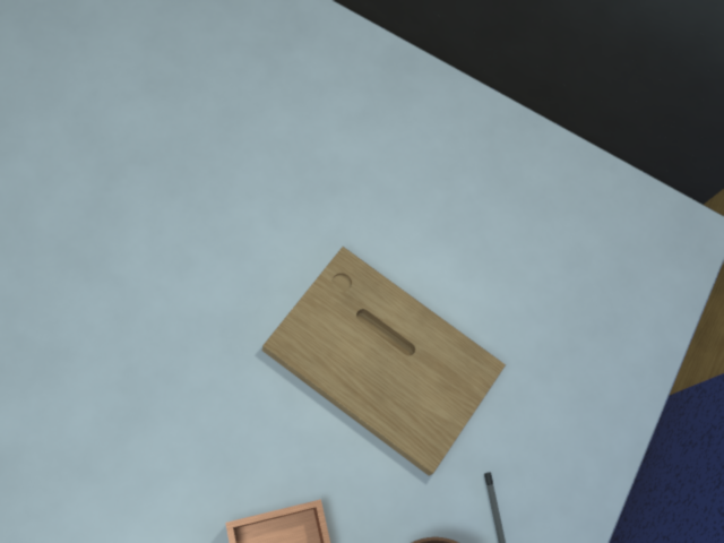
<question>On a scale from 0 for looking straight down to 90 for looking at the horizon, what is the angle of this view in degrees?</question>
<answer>21 degrees</answer>
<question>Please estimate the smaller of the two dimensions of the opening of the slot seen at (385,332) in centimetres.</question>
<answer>1.5 centimeters</answer>
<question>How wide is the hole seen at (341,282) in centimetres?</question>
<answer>2.2 centimeters</answer>
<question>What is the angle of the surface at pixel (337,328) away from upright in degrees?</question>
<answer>90 degrees</answer>
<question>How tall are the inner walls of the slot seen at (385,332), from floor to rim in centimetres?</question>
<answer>1.6 centimeters</answer>
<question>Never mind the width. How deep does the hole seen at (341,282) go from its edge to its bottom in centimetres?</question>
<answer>0.6 centimeters</answer>
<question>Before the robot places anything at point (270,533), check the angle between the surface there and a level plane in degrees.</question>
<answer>0 degrees</answer>
